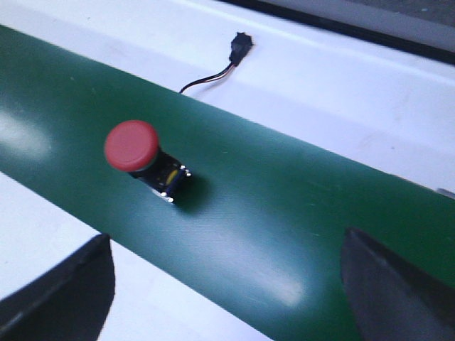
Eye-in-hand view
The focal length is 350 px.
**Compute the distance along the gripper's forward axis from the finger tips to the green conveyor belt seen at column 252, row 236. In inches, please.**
5.3

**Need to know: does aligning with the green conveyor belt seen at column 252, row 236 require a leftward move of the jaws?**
No.

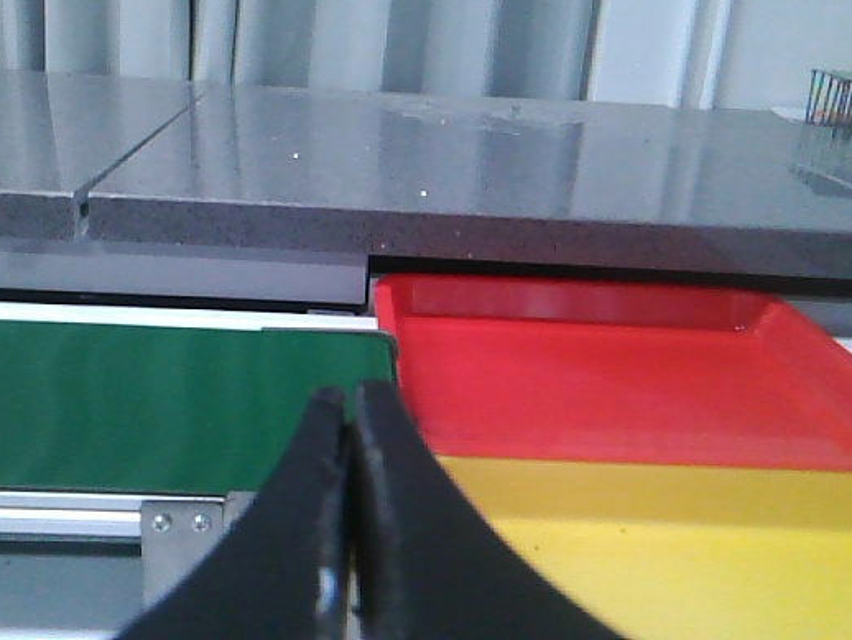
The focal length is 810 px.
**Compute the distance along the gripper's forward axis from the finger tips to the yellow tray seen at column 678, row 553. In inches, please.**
8.9

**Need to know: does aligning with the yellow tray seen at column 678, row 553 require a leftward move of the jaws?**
No.

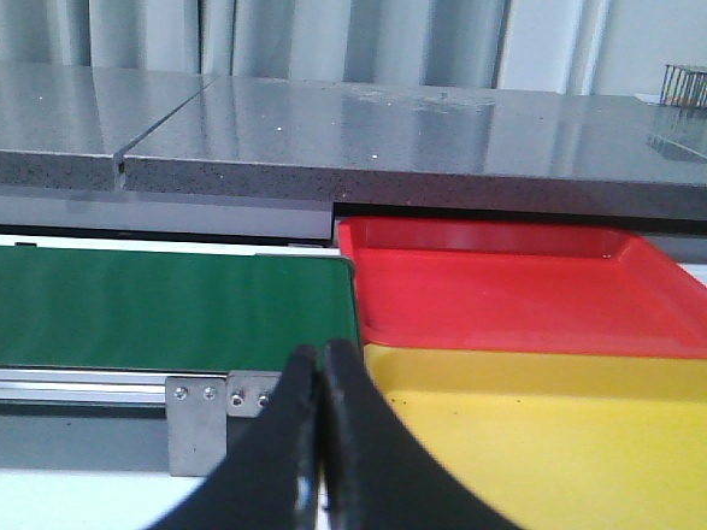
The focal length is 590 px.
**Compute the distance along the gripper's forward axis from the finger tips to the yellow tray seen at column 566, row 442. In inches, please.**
8.4

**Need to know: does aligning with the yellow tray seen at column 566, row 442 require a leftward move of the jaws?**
No.

